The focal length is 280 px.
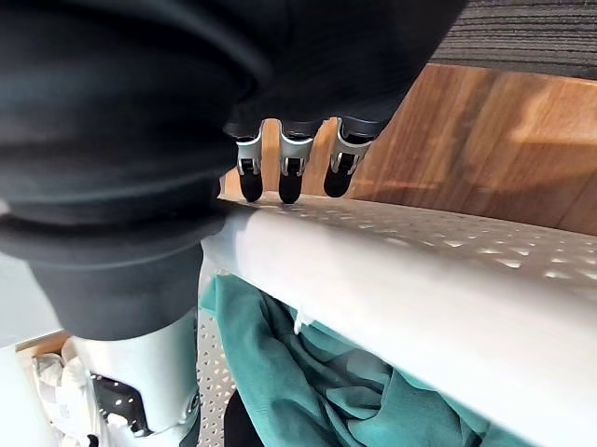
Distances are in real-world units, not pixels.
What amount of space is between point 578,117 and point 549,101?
0.014 m

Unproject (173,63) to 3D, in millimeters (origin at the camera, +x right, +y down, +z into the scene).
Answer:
(-16, -23, 38)

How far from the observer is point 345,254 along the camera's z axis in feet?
0.200

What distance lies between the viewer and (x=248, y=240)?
0.269ft

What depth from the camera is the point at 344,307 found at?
61 millimetres

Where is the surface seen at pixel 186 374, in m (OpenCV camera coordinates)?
(-0.026, 0.035, 0.070)

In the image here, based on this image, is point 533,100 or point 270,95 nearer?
point 270,95

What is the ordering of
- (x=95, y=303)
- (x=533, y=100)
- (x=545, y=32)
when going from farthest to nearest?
(x=545, y=32), (x=533, y=100), (x=95, y=303)

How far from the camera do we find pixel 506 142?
0.470 ft

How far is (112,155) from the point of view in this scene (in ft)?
0.132

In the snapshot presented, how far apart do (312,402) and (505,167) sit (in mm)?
169

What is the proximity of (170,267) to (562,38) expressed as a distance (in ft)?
1.860

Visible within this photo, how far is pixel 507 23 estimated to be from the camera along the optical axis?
1.334 ft

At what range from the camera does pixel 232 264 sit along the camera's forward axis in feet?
0.288

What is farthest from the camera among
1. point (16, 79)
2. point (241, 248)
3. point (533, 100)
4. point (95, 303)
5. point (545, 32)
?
point (545, 32)

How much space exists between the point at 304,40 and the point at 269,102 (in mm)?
18

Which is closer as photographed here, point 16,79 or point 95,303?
point 16,79

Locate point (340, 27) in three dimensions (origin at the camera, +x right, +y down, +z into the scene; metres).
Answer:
(0.009, -0.036, 0.049)

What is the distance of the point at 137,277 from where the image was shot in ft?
0.177

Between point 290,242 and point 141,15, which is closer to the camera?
point 141,15

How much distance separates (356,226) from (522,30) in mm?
539

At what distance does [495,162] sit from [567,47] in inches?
15.86

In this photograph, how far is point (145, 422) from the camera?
64 millimetres
